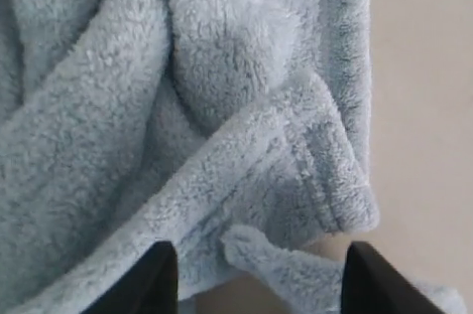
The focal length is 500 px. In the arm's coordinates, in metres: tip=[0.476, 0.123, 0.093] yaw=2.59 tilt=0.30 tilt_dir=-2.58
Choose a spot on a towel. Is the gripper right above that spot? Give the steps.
Towel: at (159, 81)
Where the gripper would land: (239, 217)
Offset right in the image ≈ -0.029 m
Offset up in the image ≈ 0.049 m
Image right, in the arm's axes = (cos(yaw), sin(yaw)) = (cos(2.59), sin(2.59)) = (-0.852, 0.524)
Image up, in the arm's axes = (-sin(yaw), cos(yaw)) = (-0.524, -0.852)
Move = offset right × image right + offset up × image up = -0.029 × (-0.852, 0.524) + 0.049 × (-0.524, -0.852) = (-0.001, -0.057) m
Target = tip + move = (0.476, 0.123) + (-0.001, -0.057) = (0.475, 0.066) m
Length of the move = √((-0.001)² + (-0.057)²) = 0.057 m
Lined up (within 0.02 m)? 0.057 ≥ 0.02, so no
